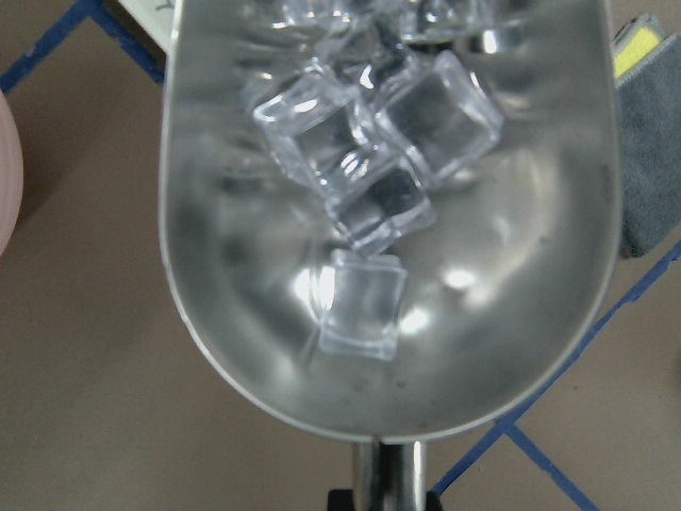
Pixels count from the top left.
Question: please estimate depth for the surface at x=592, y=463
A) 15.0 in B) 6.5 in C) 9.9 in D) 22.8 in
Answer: A

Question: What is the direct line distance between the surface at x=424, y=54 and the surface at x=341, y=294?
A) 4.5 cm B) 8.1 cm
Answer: B

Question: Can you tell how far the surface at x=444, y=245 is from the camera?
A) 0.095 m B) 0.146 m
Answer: B

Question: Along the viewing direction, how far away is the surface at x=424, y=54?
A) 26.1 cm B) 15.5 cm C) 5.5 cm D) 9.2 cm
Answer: B

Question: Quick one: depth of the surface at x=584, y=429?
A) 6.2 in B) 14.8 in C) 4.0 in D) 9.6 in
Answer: B

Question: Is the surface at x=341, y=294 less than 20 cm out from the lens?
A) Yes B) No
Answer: A

